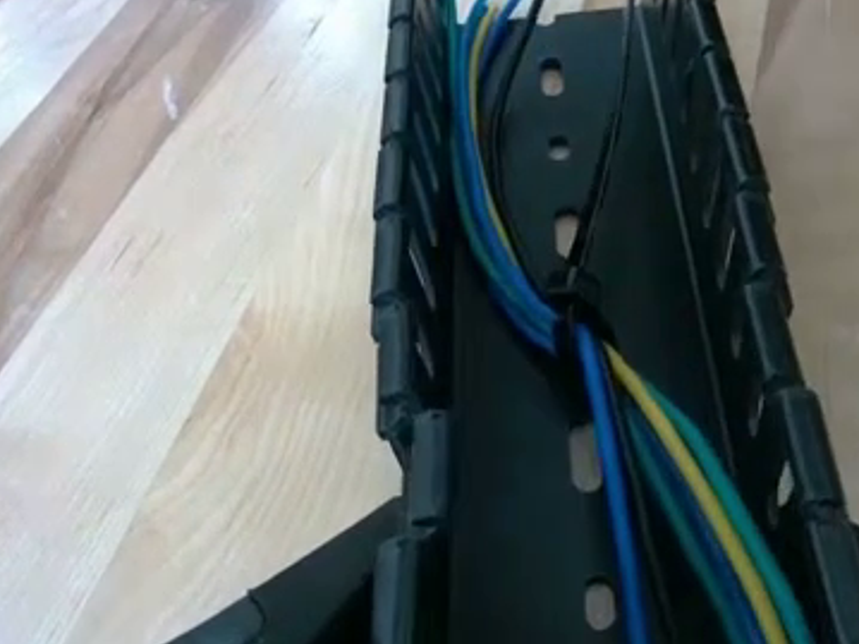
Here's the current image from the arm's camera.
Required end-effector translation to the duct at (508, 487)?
left 14 millimetres; up 0 millimetres; forward 14 millimetres
